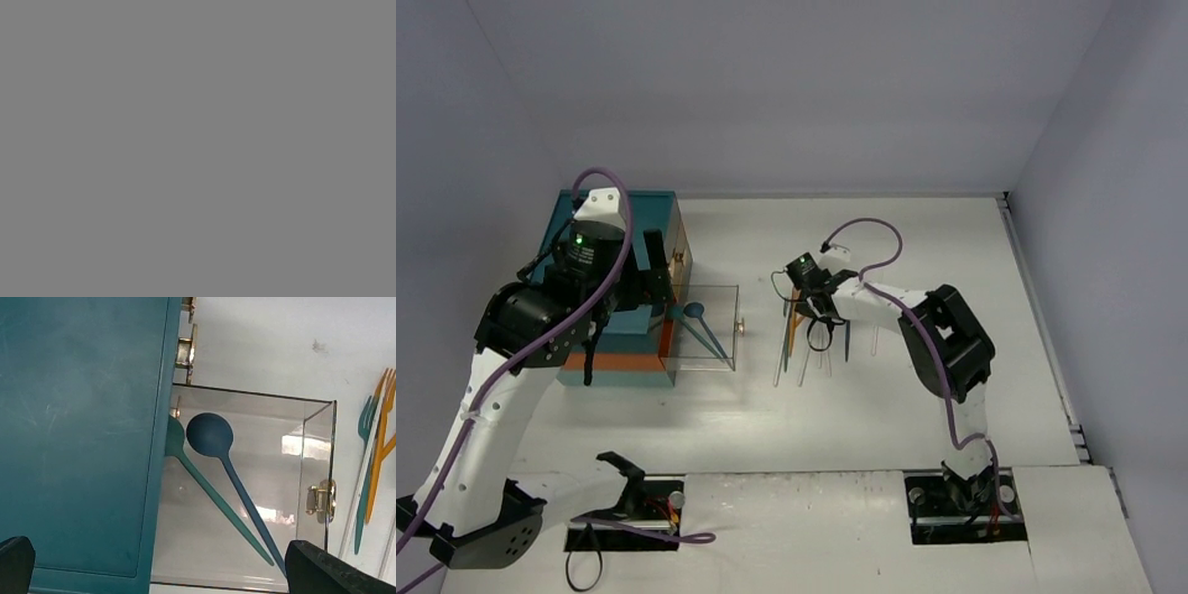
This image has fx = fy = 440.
Prompt: After going 50 cm forward, am I still short of the blue spoon at x=210, y=436?
A) Yes
B) No
Response: B

Prompt: How long is a straight line from the fingertips to the teal spoon at x=202, y=475?
A) 15.2 cm
B) 26.0 cm
C) 8.9 cm
Response: B

Prompt: Relative to my gripper, is the blue spoon at x=210, y=436 on the left or the right?
A) left
B) right
Response: B

